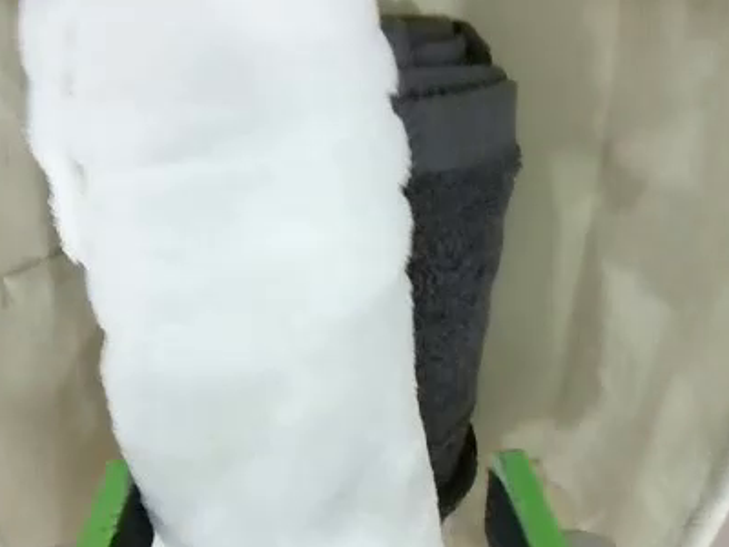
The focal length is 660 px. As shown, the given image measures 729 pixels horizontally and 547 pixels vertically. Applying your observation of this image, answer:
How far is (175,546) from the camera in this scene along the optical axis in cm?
12.8

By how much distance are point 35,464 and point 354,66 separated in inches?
6.75

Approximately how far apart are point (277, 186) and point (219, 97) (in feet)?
0.057

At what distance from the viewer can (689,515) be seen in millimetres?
171

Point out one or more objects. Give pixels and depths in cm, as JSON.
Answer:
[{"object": "basket", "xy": [675, 121], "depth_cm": 19.4}, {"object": "white towel", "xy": [237, 305], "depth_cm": 11.0}, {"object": "grey towel", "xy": [460, 250], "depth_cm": 19.6}]

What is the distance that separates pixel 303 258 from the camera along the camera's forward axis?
0.362 feet

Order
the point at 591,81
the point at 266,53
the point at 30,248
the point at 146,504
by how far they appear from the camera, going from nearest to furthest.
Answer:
the point at 266,53 < the point at 146,504 < the point at 30,248 < the point at 591,81

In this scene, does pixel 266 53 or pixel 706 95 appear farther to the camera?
pixel 706 95

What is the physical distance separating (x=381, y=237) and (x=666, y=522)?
0.142 meters

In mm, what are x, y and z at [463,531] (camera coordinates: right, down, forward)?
(47, 118, 288)

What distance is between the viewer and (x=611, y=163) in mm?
242

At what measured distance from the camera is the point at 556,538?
0.110 metres

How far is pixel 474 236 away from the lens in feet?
0.649

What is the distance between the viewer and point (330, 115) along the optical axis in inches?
4.24

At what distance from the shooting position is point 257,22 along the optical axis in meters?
0.097

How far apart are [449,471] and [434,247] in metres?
0.104

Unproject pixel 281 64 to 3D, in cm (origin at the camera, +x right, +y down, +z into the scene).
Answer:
(-1.3, -3.3, 10.1)
